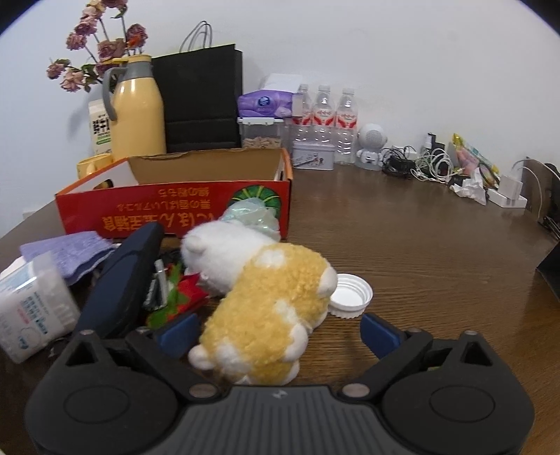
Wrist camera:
Which of the plush toy located at [265, 305] and point [170, 106] is at the front, depth-wise?
The plush toy located at [265, 305].
Is the red box located at [167, 210] or the white cap located at [350, 294] the nearer one?
The white cap.
Range to point [422, 357]? Round it.
0.08 metres.
i need the depth for point [211, 207]
Round it.
0.27 metres.
I'm wondering how far the white cap located at [350, 294] is from the plush toy located at [265, 305]. Round it.
0.09 metres.
Distance from camera to point [461, 77]: does it exceed 0.4 metres?
Yes.
Is it the case that point [245, 376] is closer to the camera than point [100, 80]?
Yes.
What is the true 3D distance from point [245, 376] to the red box located at [167, 210]? Round it.
0.22 metres.
